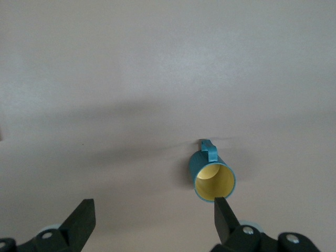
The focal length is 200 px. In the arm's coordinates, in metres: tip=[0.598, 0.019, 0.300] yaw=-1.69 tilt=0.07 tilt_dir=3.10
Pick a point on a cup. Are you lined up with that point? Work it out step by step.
Cup: pixel (212, 177)
Where the gripper would land: (162, 128)
Error right in the picture ≈ 0.117 m
Error up in the picture ≈ -0.117 m
Picture right, in the arm's axes = (cos(yaw), sin(yaw)) = (cos(-1.69), sin(-1.69)) = (-0.119, -0.993)
Picture up, in the arm's axes = (-sin(yaw), cos(yaw)) = (0.993, -0.119)
Move = error right × picture right + error up × picture up = 0.117 × (-0.119, -0.993) + (-0.117) × (0.993, -0.119) = (-0.130, -0.102) m
Target = tip + move = (0.598, 0.019) + (-0.130, -0.102) = (0.468, -0.083) m
Length of the move = √((-0.130)² + (-0.102)²) = 0.165 m
Lined up (within 0.02 m)? 0.165 ≥ 0.02, so no
